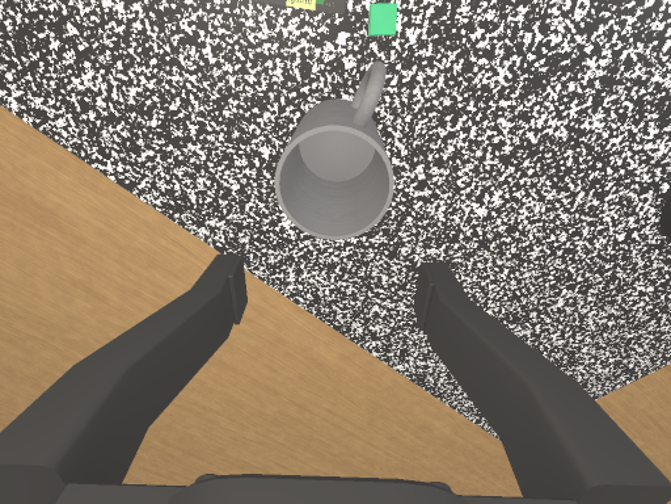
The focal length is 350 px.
How far is the mug located at <337, 166> from me, looking through this camera, in metres? Round it.
approximately 0.3 m

Which sits further from the lens, the block located at <382, 19> or pixel <245, 210>?
pixel <245, 210>

From the camera, how far is pixel <362, 408>, in metres? Round it.
approximately 2.0 m

